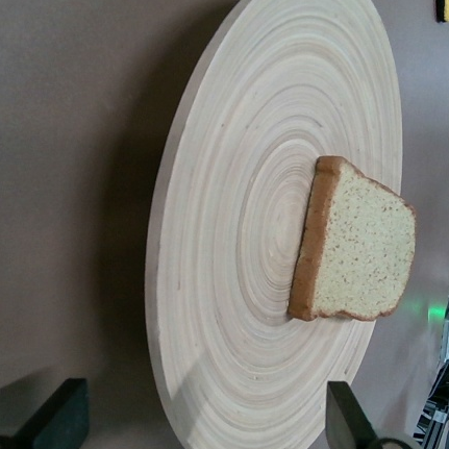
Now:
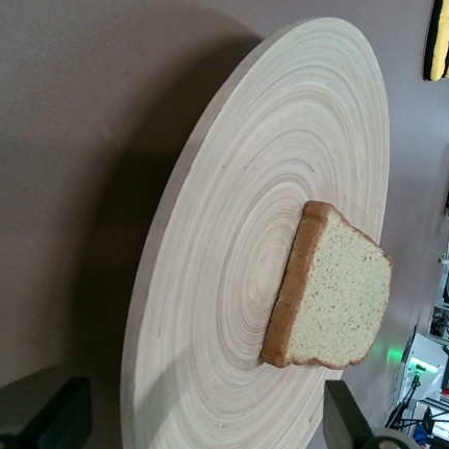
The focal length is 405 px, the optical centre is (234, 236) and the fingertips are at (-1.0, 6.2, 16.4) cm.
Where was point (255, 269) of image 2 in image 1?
[272, 227]
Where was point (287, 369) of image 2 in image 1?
[316, 323]
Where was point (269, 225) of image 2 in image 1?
[281, 183]
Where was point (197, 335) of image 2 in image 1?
[219, 292]
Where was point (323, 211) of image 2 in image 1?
[335, 165]
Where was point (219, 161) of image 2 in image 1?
[217, 120]
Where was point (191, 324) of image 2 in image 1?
[212, 281]
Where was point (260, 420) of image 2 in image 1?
[295, 373]
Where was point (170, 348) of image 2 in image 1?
[192, 301]
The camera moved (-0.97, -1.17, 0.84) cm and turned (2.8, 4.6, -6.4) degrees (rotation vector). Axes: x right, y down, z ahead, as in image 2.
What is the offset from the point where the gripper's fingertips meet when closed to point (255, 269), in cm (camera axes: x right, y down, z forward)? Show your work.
Same point in image 1: (272, 227)
Lens distortion: small
Without the rotation = (272, 227) rotated by (-2.8, -4.6, 6.4) degrees = (239, 249)
Parallax in y = 249 - 269 = -20 px
Pixels from centre = 249 - 236 = 13 px
Depth = (focal length * move down - pixels from centre * move ahead) / parallax = (405 * (-1.17) - 13 * 0.84) / (-20) = (-473.85 - 10.92) / (-20) = -484.77 / (-20) = 24.2 cm
Right of the camera = (x - centre x) * depth / focal length = (255 - 234) * 24.2 / 405 = 1.3 cm
Down from the camera = (y - centre y) * depth / focal length = (269 - 236) * 24.2 / 405 = 2.0 cm
Offset = (right, down, depth) - fingertips = (1.3, 2.0, 24.2) - (-1.0, 6.2, 16.4) = (2.3, -4.2, 7.8) cm
Between the fingers? no
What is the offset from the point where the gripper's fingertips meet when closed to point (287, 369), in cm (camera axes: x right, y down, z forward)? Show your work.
Same point in image 1: (316, 323)
Lens distortion: small
Without the rotation = (316, 323) rotated by (-2.8, -4.6, 6.4) degrees = (272, 350)
Parallax in y = 350 - 369 = -19 px
Pixels from centre = 350 - 236 = 114 px
Depth = (focal length * move down - pixels from centre * move ahead) / parallax = (405 * (-1.17) - 114 * 0.84) / (-19) = (-473.85 - 95.76) / (-19) = -569.61 / (-19) = 30.0 cm
Right of the camera = (x - centre x) * depth / focal length = (287 - 234) * 30.0 / 405 = 3.9 cm
Down from the camera = (y - centre y) * depth / focal length = (369 - 236) * 30.0 / 405 = 9.9 cm
Offset = (right, down, depth) - fingertips = (3.9, 9.9, 30.0) - (-1.0, 6.2, 16.4) = (4.9, 3.7, 13.6) cm
Between the fingers? no
